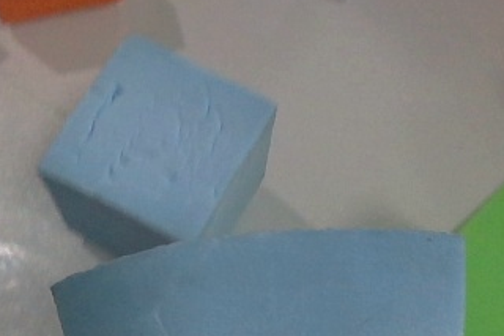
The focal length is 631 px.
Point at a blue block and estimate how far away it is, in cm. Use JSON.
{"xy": [158, 148], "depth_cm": 20.2}
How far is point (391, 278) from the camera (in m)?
0.086
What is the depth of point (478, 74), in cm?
28.6
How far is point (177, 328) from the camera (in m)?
0.085
